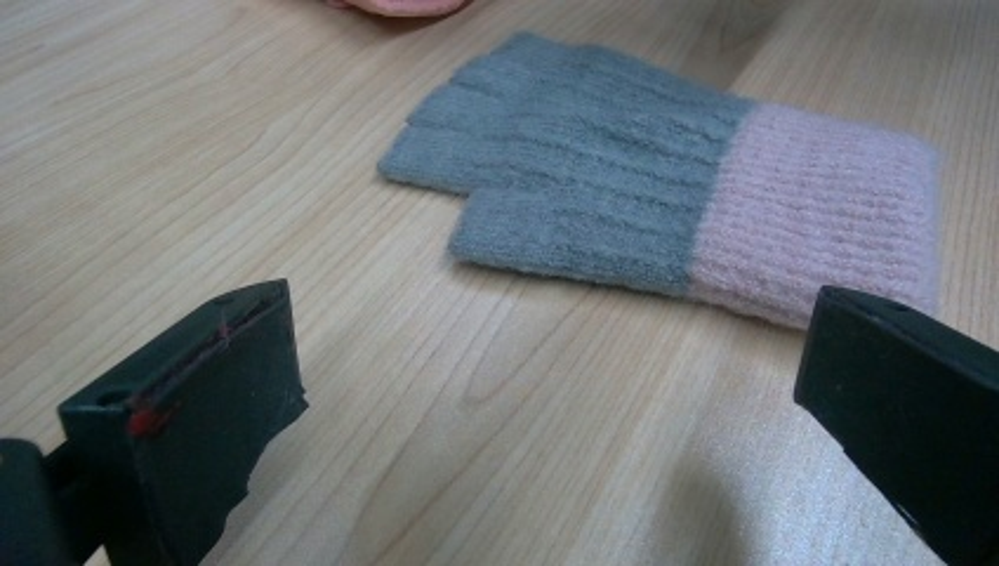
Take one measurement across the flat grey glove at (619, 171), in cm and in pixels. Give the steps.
Actual size: about 15.8 cm
Edges: (404, 129), (935, 234)
Size in the image = sqrt((935 - 404)^2 + (234 - 129)^2) = 541 px
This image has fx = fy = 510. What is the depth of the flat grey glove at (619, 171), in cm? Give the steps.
Depth = focal length * actual size / size in the image = 510 * 15.8 / 541 = 14.9 cm
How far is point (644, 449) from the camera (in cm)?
11.4
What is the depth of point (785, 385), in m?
0.121
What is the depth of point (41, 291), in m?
0.150
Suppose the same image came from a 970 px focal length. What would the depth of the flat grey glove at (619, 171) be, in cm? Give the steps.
Depth = focal length * actual size / size in the image = 970 * 15.8 / 541 = 28.3 cm
